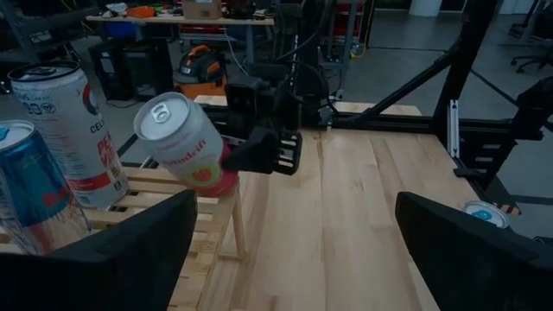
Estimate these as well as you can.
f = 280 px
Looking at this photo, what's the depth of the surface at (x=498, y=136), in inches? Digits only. 31
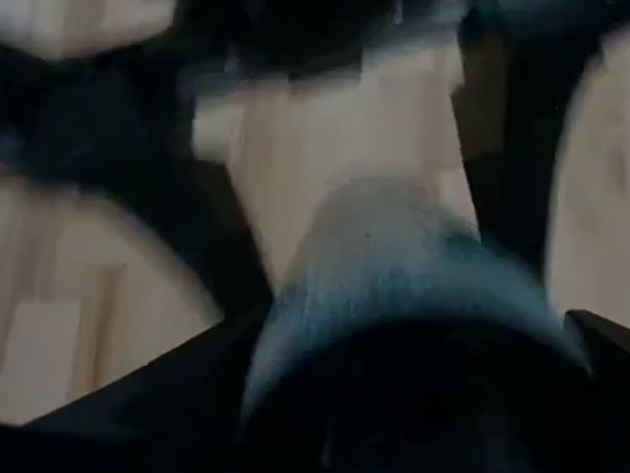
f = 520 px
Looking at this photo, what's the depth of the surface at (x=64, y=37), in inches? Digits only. 16
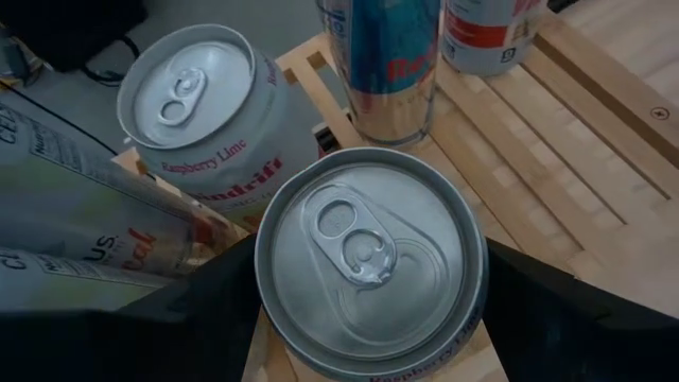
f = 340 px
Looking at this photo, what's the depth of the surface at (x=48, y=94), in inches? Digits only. 73
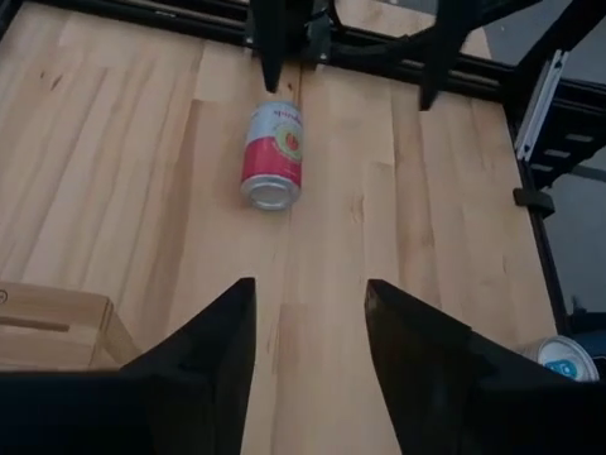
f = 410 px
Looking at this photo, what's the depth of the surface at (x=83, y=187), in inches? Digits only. 17
